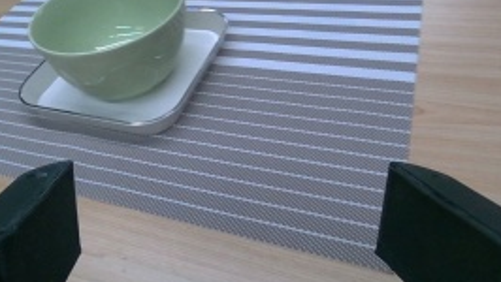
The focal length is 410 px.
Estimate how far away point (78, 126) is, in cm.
32.7
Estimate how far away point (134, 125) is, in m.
0.289
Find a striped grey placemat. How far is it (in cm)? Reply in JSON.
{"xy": [264, 170], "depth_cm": 26.5}
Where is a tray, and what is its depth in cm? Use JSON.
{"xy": [61, 106], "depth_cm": 34.5}
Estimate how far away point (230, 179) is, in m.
0.265
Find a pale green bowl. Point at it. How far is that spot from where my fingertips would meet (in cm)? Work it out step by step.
Where the fingertips would meet: at (227, 183), depth ≈ 11.2 cm
Pale green bowl: at (108, 23), depth ≈ 36.1 cm
Ahead = object depth - fingertip depth = 36.1 - 11.2 = 24.9 cm
Right of the fingertips ≈ -8.5 cm
Down from the fingertips ≈ -12.7 cm
Straight-line distance = √(ahead² + right² + down²) = √(24.9² + (-8.5)² + (-12.7)²) = 29.2 cm
